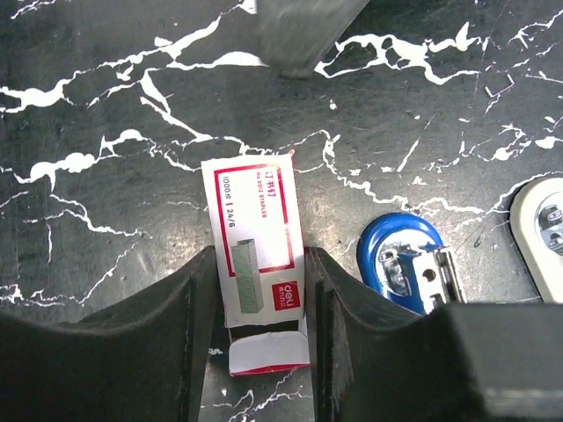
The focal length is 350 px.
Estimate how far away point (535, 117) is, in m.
0.160
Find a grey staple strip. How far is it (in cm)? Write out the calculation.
Pixel: (244, 259)
Edge pixels: (242, 241), (252, 312)
Size in the image = √((252 - 242)² + (312 - 241)²) = 72 px
Physical size ≈ 3.0 cm
Depth = focal length · physical size / size in the image = 350 · 3.0 / 72 = 14.6 cm
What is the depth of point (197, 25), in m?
0.157
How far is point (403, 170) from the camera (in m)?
0.158
